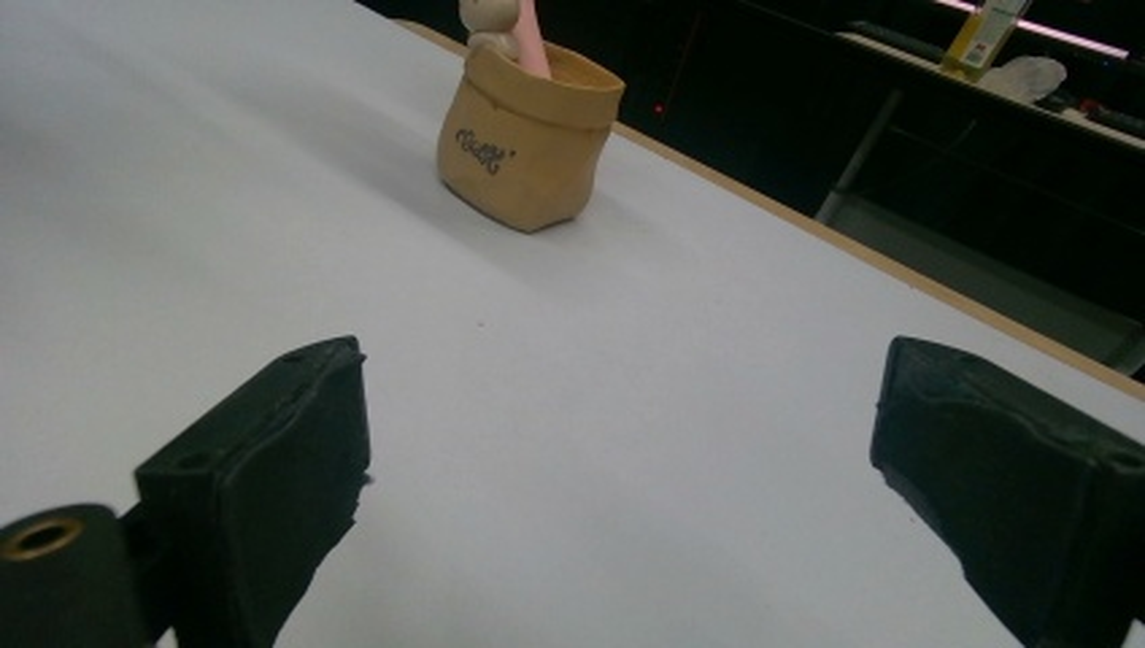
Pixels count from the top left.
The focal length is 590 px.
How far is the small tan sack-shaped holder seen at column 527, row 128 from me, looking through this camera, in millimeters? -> Around 270 millimeters
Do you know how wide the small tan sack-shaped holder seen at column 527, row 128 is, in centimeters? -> Around 7.8 centimeters
